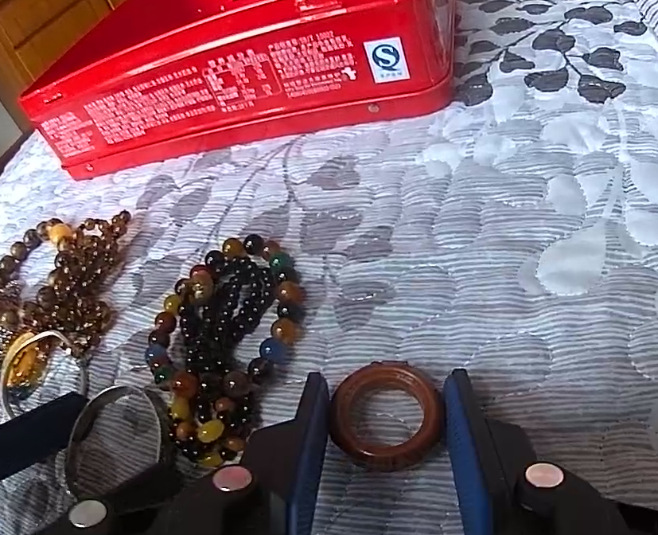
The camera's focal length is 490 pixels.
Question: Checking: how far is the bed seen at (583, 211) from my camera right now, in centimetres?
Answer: Maybe 14.5 cm.

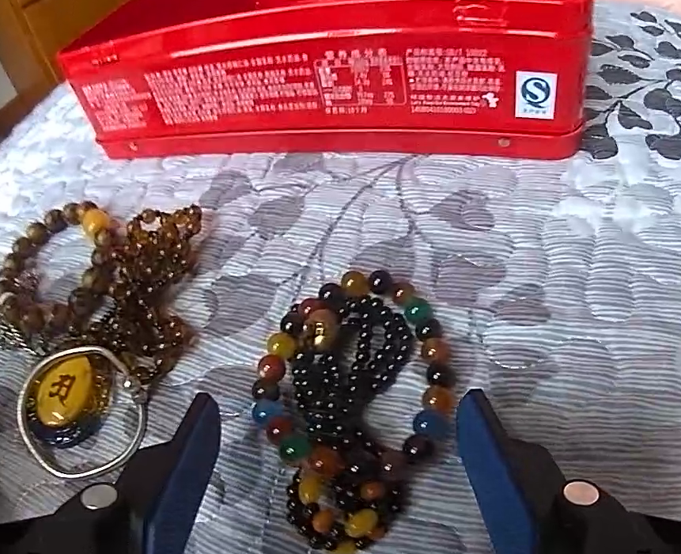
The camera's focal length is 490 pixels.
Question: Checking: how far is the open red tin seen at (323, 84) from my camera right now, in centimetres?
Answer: Maybe 18.0 cm.

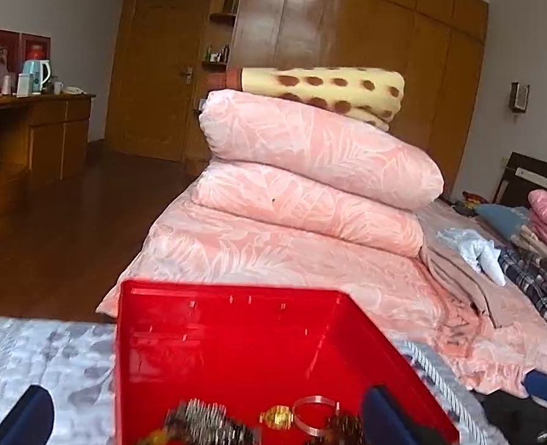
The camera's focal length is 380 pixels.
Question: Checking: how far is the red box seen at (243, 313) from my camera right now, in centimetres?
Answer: Maybe 39.0 cm.

